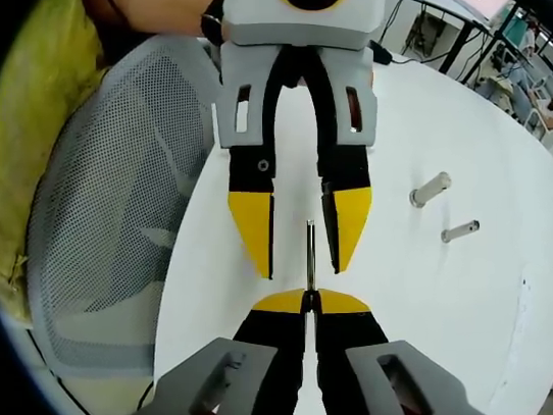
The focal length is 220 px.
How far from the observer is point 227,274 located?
0.228m

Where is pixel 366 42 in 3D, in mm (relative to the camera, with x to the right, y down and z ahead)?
(45, -89, 83)

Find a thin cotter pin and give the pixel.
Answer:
(310, 251)

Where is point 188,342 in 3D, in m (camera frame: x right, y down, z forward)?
(-0.108, 0.157, 0.202)

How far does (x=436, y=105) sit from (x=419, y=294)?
0.351 m

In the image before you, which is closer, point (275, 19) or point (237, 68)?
point (275, 19)

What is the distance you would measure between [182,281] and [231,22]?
0.247 m

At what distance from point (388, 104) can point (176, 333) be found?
45.7 cm

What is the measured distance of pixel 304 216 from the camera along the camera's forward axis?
245 millimetres

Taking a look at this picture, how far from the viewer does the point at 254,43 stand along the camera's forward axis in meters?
0.089

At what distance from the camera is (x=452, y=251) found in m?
0.218

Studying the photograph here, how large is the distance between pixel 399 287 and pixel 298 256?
0.126 meters

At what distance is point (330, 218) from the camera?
109mm

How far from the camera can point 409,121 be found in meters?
0.286

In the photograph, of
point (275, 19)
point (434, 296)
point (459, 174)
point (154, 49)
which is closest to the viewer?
point (275, 19)

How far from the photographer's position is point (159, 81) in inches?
8.08

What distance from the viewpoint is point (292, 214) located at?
246 mm

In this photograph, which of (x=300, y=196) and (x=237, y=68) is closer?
(x=237, y=68)
